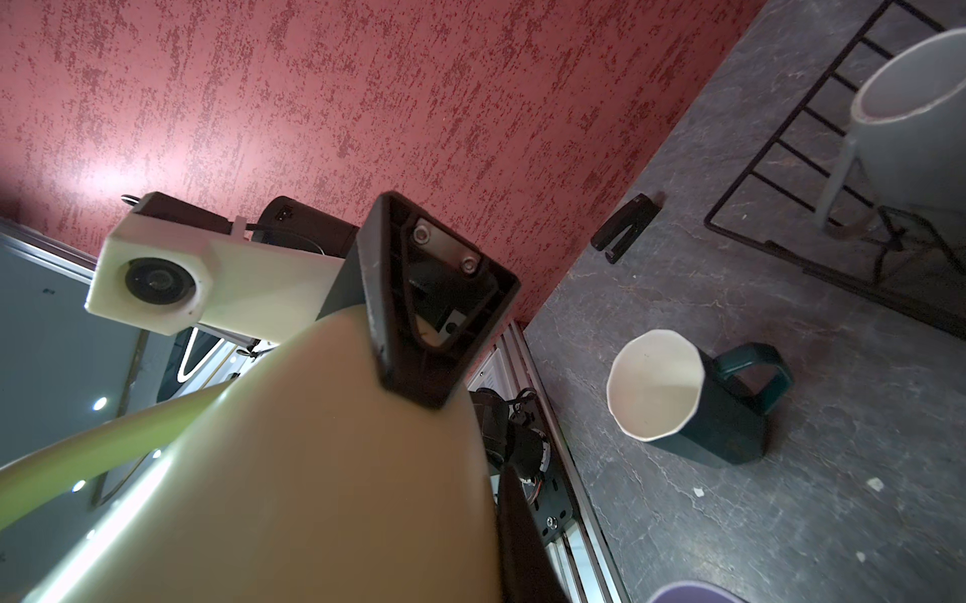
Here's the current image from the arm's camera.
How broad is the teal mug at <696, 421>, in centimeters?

7.6

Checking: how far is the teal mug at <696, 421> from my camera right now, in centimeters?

23.1

